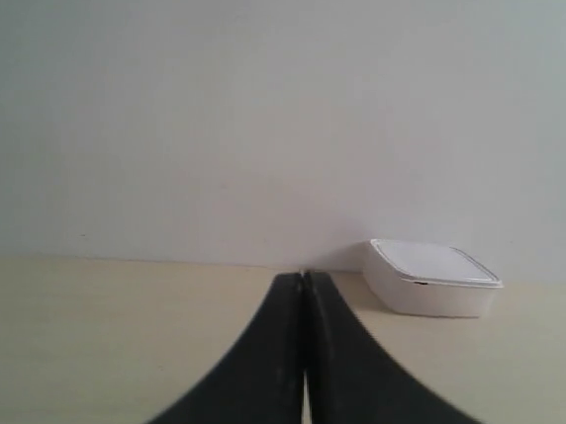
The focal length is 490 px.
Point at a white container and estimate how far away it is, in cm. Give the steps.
Location: (419, 279)
Opposite edges: (364, 273), (501, 287)
Span in pixels = √((501 − 364)² + (287 − 273)²) = 138 px
Real span ≈ 20.2 cm
Distance from the camera = focal length × real span ÷ span in pixels = 490 × 20.2 ÷ 138 = 71.7 cm
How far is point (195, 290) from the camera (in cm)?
65.2
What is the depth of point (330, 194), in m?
0.747
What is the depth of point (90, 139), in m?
0.633
